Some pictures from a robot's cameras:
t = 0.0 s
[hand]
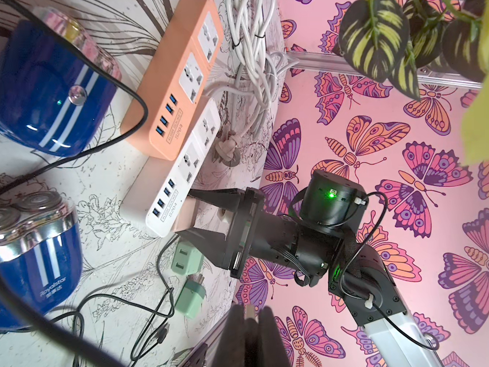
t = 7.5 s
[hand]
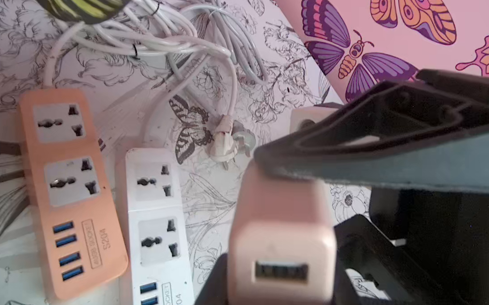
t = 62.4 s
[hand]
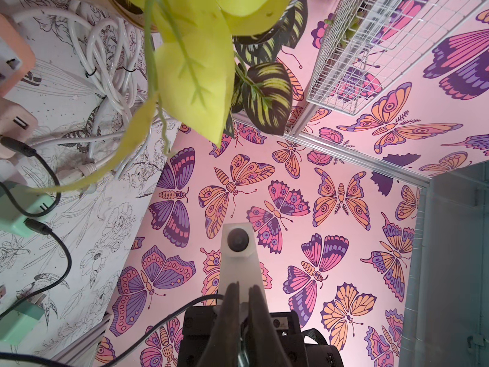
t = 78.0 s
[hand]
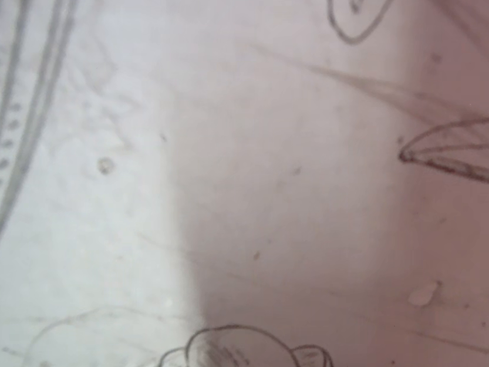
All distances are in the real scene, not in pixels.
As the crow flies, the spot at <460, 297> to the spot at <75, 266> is 7.5 cm.
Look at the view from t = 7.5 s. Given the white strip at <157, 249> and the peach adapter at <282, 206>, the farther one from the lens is the white strip.
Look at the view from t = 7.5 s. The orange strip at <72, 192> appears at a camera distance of 26.0 cm.
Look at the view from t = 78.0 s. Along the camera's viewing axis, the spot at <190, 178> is 6.8 cm out.
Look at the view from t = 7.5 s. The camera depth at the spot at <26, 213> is 26.8 cm.
